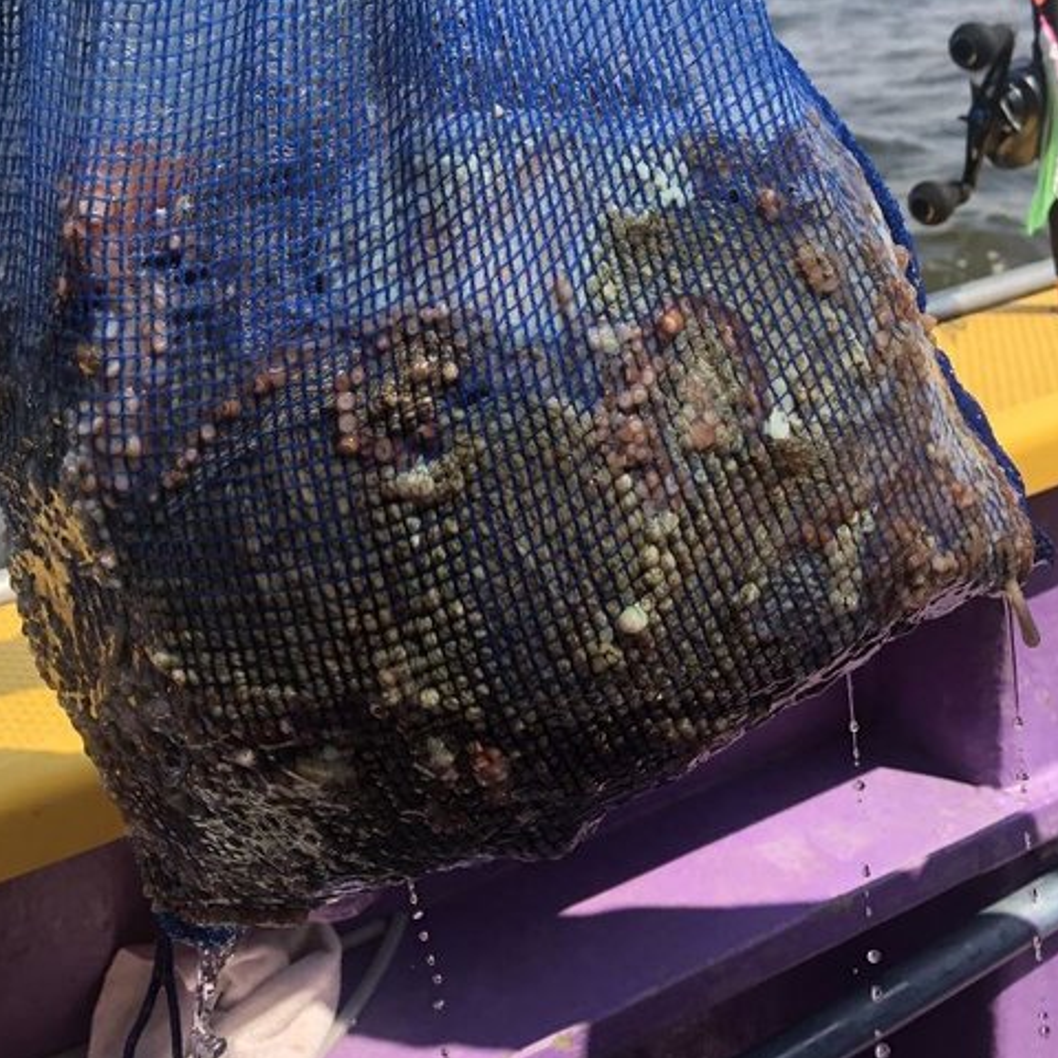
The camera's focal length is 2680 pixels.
What distance separates the fishing reel located at [988, 117] from the camera? (in meters) -> 1.48
What's the overall length of the fishing reel located at [988, 117]? (in meters) -> 0.11
